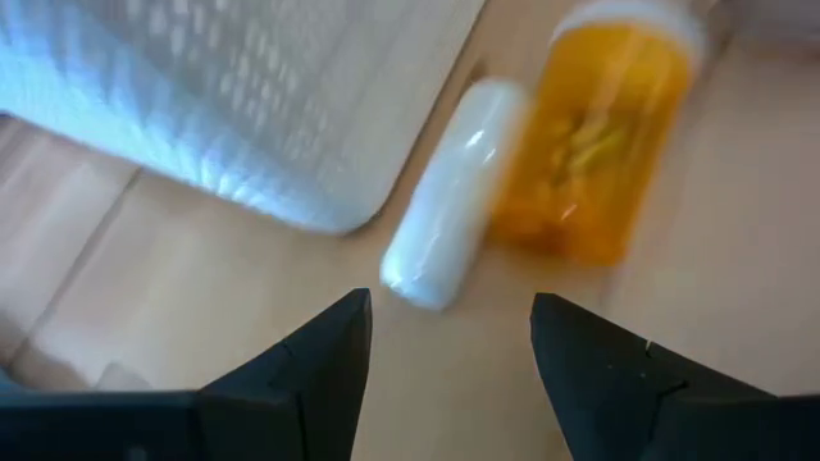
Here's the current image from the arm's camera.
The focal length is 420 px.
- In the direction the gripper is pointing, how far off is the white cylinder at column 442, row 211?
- That'd be 3.7 cm.
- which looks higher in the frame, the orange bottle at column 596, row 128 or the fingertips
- In the frame, the orange bottle at column 596, row 128 appears higher than the fingertips.
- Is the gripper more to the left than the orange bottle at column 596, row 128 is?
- yes
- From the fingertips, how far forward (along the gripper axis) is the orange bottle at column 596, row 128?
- 3.7 cm in the pointing direction.
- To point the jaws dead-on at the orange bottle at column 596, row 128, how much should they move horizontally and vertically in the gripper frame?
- It's 4.7 cm right and 4.2 cm up in the gripper's frame.
